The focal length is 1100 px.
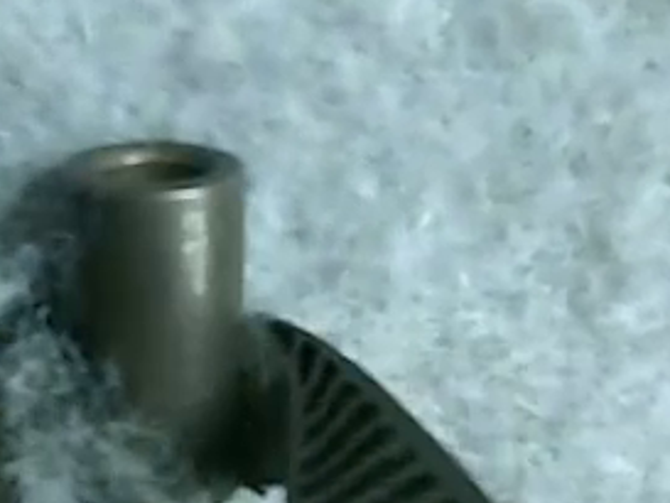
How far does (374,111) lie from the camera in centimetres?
11.2

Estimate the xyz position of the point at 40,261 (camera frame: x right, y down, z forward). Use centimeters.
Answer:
(-3.1, 0.1, 11.3)

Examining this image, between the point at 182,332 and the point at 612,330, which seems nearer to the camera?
the point at 182,332

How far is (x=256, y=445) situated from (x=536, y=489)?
0.040m

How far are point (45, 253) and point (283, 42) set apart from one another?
33 mm

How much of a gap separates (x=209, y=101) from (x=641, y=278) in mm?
51

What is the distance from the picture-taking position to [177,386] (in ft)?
0.339

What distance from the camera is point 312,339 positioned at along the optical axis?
0.119 metres

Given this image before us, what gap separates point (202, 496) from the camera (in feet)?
0.358

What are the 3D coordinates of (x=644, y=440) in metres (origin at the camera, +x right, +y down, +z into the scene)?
(0.034, 0.021, 0.134)

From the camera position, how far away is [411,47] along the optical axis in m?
0.110

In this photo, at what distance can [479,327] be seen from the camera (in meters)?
0.125

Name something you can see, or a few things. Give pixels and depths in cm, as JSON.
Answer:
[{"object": "sleeve", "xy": [155, 261], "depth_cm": 9.9}]

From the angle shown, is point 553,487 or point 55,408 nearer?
point 55,408

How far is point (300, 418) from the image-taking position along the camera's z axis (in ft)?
0.348

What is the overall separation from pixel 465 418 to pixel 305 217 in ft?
0.101

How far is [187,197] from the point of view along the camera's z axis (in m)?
0.097

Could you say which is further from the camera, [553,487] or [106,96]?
[553,487]
